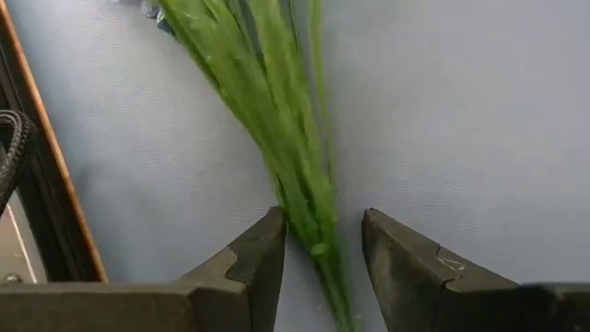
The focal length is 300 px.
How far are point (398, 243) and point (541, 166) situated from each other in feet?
0.186

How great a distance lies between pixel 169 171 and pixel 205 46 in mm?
50

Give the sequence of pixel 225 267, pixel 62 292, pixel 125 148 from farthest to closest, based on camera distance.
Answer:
pixel 125 148 > pixel 225 267 > pixel 62 292

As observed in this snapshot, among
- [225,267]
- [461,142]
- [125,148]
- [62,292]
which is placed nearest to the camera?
[62,292]

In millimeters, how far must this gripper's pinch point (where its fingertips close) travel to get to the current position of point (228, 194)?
38

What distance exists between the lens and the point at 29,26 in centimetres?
13.4

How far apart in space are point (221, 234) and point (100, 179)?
0.059 meters

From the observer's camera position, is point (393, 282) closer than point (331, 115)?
Yes

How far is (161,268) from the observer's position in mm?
117

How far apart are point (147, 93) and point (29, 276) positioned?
0.261 feet

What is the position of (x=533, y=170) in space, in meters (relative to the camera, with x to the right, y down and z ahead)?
(0.074, 0.000, 0.093)

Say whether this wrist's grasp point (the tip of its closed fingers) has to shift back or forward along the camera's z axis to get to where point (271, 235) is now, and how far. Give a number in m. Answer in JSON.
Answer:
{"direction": "back", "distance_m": 0.029}

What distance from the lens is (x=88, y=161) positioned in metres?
0.125

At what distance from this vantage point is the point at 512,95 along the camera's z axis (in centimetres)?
9.5

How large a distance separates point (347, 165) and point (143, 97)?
0.087 meters

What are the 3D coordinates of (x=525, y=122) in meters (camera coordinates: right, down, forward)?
(0.072, -0.015, 0.094)

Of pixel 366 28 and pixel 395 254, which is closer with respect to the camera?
pixel 395 254

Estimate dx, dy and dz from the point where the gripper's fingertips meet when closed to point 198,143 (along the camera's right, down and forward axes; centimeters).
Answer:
(-4.8, -2.9, 0.6)

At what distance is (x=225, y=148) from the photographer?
114 mm

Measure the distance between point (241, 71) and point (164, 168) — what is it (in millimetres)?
51

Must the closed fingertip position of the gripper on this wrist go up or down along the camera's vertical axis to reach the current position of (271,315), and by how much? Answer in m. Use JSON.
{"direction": "down", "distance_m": 0.020}

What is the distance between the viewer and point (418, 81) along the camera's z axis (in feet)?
0.330

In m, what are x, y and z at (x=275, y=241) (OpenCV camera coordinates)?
(-0.006, 0.019, 0.080)

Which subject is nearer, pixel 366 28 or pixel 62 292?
pixel 62 292

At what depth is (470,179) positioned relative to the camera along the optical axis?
0.317ft

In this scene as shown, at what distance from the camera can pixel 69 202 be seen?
0.400ft

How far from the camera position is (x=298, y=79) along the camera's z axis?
9.8cm
